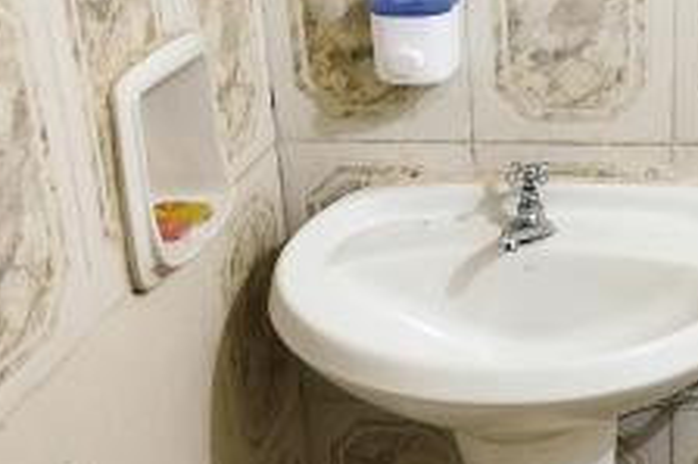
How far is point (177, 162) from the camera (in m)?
1.182
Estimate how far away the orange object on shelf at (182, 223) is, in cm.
117.8
